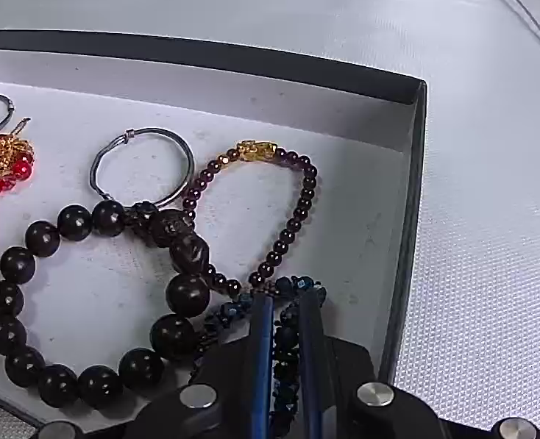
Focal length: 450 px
> Farther one, the spot at pixel 423,280 or the spot at pixel 232,123? Return JSON.
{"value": "spot at pixel 232,123"}
> Need to know how much deeper the spot at pixel 65,172 is than the spot at pixel 232,384. (Unit: cm) Return JSON.
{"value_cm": 11.7}
> What is the direct line distance between the spot at pixel 232,384 and the spot at pixel 129,29 (cm)? Return JSON.
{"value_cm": 28.3}
> What's the distance to the spot at pixel 129,29 from the camera position (cm)? Return JSON.
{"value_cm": 29.1}
> Between the spot at pixel 65,172 and the spot at pixel 232,123, what's the distance (cm)? Return JSON.
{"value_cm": 8.4}
> I need the actual distance from the spot at pixel 359,20 to the spot at pixel 123,148, not the on-screen one. (Unit: cm) Return JSON.
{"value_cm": 19.2}
